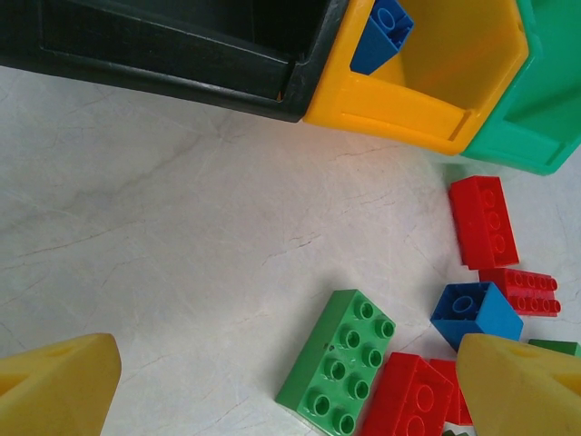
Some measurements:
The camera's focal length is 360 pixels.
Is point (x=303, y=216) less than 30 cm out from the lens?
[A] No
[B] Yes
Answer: [B] Yes
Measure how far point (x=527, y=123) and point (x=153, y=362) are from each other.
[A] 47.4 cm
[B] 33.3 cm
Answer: [B] 33.3 cm
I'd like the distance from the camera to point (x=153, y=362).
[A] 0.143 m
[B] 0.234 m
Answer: [A] 0.143 m
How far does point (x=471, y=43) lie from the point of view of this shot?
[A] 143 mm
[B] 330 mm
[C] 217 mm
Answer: [C] 217 mm
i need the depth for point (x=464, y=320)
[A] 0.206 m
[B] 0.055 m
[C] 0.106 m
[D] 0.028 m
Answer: [A] 0.206 m
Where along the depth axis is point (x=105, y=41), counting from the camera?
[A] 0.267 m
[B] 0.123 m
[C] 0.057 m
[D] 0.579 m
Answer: [B] 0.123 m
